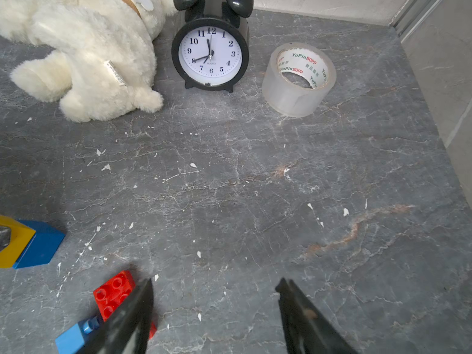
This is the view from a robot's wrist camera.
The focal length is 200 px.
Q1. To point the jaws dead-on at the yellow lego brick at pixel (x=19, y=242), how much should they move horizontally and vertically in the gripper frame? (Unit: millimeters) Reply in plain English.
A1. Move the gripper 173 millimetres left and 40 millimetres down.

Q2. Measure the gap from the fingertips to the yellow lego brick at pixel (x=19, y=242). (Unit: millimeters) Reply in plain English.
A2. The gap is 189 millimetres.

